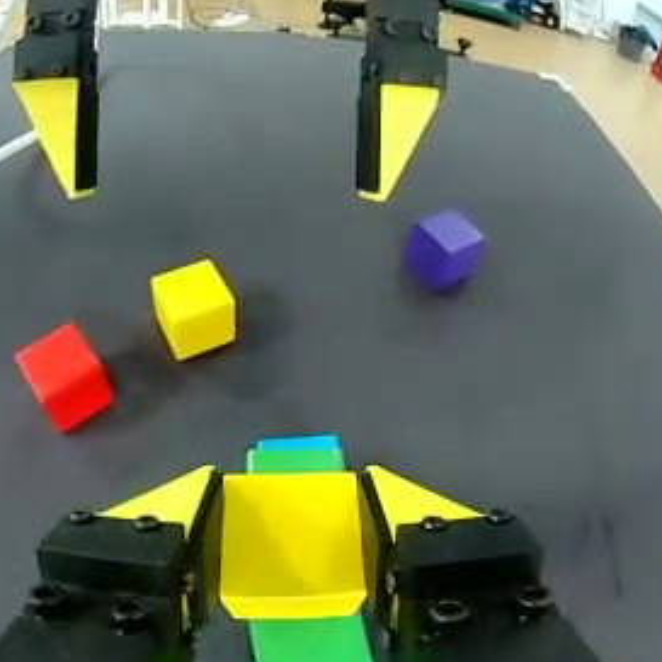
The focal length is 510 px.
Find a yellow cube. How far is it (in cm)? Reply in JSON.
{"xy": [289, 546], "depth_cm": 9.8}
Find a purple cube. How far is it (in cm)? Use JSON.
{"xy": [444, 243], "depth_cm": 27.0}
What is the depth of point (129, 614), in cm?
6.1
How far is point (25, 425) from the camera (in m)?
0.201
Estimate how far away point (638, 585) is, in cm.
17.1
